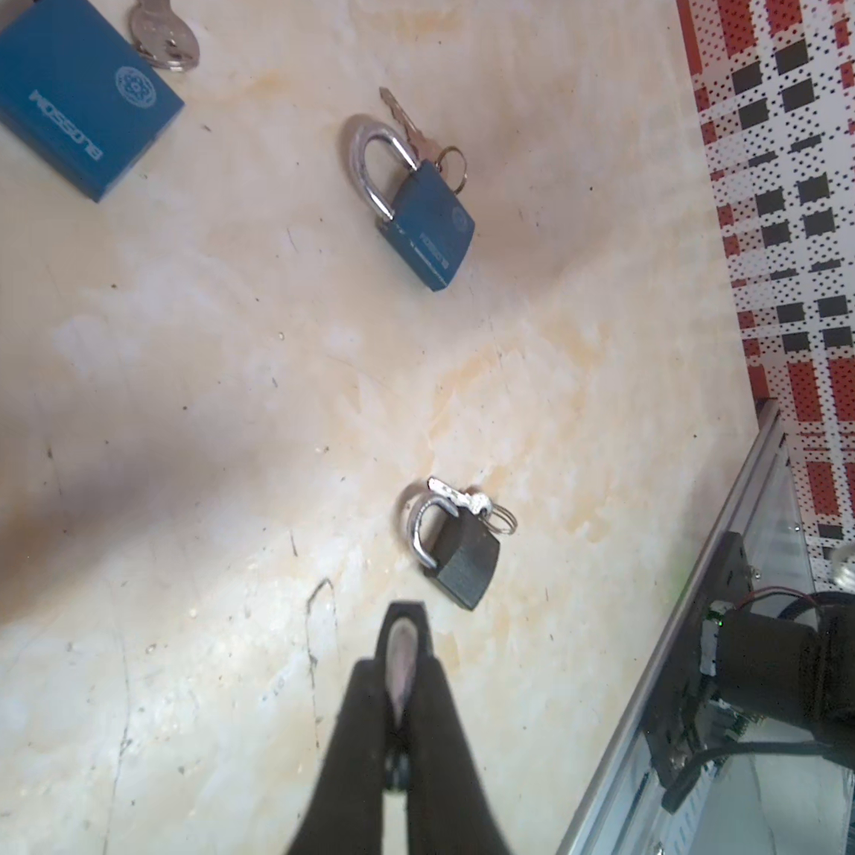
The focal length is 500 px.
If you packed items into a bag while scanning the picture left to right, would the key at pixel [164, 37] go in after the padlock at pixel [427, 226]?
No
With y growing downward, would a filter keeping objects whose y is greater than the y of the key at pixel [164, 37] keep the padlock?
Yes
Viewing this photo upside down, on which side of the padlock does the key at pixel [164, 37] appear: left or right?
Right
